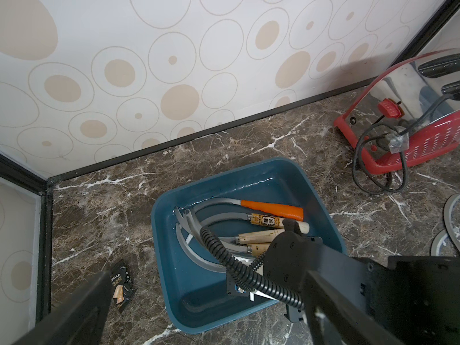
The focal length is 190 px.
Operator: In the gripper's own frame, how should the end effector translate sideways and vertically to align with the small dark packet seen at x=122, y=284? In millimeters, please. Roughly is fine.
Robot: Left: 172 mm, down: 279 mm.
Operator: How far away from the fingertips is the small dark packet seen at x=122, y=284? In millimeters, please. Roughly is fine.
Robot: 380 mm.
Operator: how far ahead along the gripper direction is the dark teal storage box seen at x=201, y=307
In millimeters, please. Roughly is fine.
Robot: 165 mm.
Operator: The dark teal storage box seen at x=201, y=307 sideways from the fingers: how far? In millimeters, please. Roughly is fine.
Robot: Left: 12 mm.
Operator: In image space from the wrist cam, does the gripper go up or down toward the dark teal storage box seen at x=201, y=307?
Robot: Down.
